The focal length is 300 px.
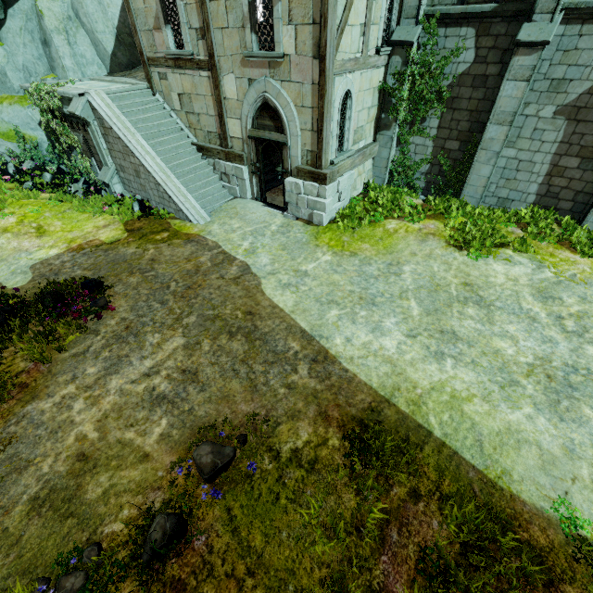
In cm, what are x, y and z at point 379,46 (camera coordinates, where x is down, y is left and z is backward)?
(-810, -269, -962)

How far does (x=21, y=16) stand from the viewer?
13672mm

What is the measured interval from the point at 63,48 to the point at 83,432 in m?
17.9

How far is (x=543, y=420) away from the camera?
17.6 feet

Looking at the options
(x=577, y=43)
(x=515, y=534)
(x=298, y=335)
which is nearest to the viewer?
(x=515, y=534)

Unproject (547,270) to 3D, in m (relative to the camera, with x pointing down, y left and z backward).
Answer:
(-0.72, -6.87, -8.12)

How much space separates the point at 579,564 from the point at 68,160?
2224cm

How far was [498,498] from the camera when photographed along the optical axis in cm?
451

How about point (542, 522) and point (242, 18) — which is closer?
point (542, 522)

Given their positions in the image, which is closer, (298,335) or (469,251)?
(298,335)

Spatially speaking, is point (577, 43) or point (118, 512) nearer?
point (118, 512)

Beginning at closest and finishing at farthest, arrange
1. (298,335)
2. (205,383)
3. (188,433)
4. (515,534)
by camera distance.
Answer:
(515,534)
(188,433)
(205,383)
(298,335)

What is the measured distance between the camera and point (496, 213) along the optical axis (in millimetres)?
9781

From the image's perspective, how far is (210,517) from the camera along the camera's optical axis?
172 inches

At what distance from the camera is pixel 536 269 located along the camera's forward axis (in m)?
8.18

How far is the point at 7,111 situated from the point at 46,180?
5.85 m

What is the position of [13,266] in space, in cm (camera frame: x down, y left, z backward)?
(-95, 891, -933)

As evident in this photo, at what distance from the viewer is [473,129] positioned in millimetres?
10336

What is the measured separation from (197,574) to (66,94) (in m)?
15.2

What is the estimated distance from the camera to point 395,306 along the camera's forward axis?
7664mm

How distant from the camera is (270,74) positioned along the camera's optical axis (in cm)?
898

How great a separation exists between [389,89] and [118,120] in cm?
988

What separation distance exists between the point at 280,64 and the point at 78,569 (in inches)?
459
